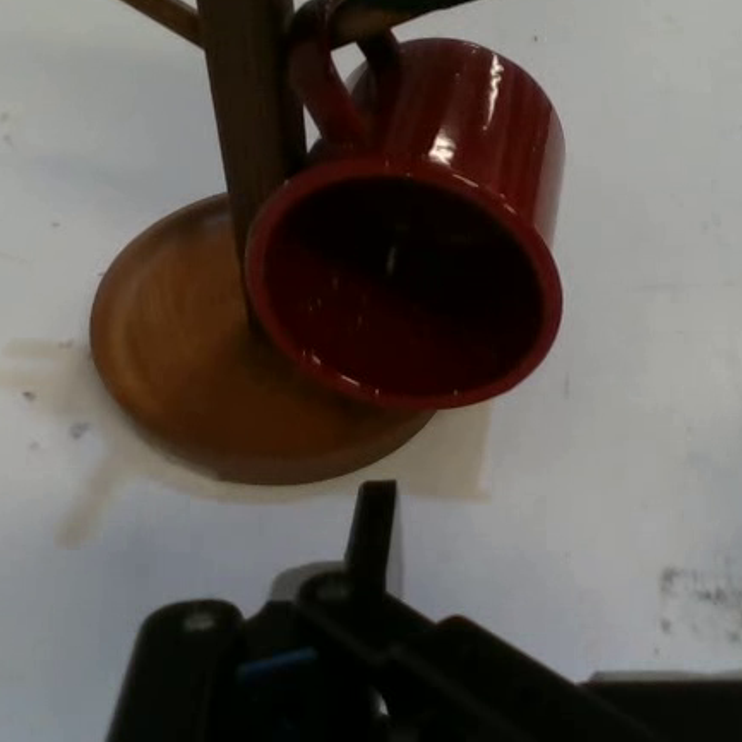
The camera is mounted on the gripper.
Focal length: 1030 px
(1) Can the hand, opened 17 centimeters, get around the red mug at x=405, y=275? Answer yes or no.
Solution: Yes.
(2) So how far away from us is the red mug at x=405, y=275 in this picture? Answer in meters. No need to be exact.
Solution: Close to 0.39 meters.
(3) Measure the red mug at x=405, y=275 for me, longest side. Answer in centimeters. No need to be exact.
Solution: around 13 centimeters
